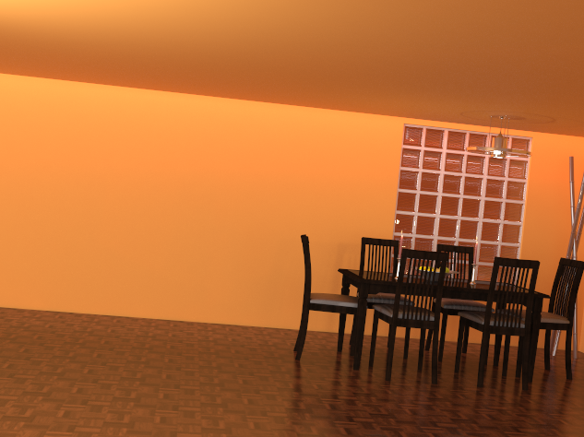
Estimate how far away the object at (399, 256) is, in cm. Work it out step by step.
Edge pixels: (401, 232), (398, 275)
Actual size ~ 27.9 cm
Size in the image = sqrt((401 - 398)**2 + (275 - 232)**2) = 43 px
Focal length ~ 820 px
Distance = focal length * actual size / size in the image = 820 * 27.9 / 43 = 532.0 cm
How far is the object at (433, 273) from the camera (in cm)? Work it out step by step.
Edge pixels: (409, 272), (461, 275)
Actual size ~ 35.4 cm
Size in the image = sqrt((461 - 409)**2 + (275 - 272)**2) = 52 px
Distance = focal length * actual size / size in the image = 820 * 35.4 / 52 = 558.2 cm
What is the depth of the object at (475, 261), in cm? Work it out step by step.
Edge pixels: (476, 236), (472, 282)
Actual size ~ 31.3 cm
Size in the image = sqrt((476 - 472)**2 + (282 - 236)**2) = 46 px
Distance = focal length * actual size / size in the image = 820 * 31.3 / 46 = 558.0 cm
